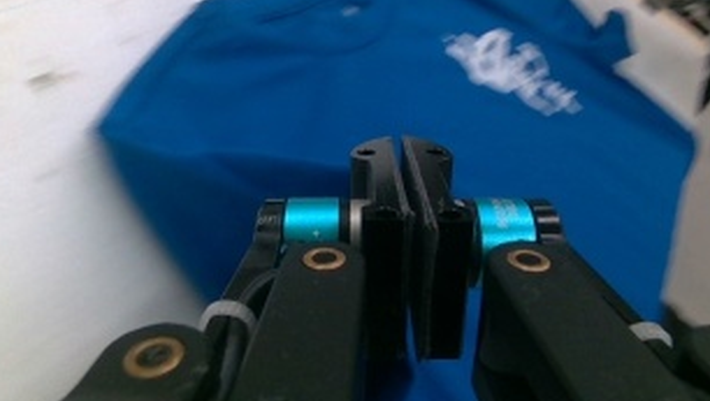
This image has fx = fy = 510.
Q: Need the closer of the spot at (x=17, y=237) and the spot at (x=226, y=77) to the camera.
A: The spot at (x=17, y=237)
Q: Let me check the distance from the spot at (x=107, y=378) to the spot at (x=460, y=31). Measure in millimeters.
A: About 309 mm
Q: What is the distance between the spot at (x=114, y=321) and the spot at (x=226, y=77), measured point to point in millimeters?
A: About 115 mm
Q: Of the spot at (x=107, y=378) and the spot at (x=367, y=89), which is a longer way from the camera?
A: The spot at (x=367, y=89)
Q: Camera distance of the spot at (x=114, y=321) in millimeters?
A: About 153 mm
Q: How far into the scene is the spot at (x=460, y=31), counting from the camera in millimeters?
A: About 320 mm
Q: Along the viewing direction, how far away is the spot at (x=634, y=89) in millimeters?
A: About 362 mm
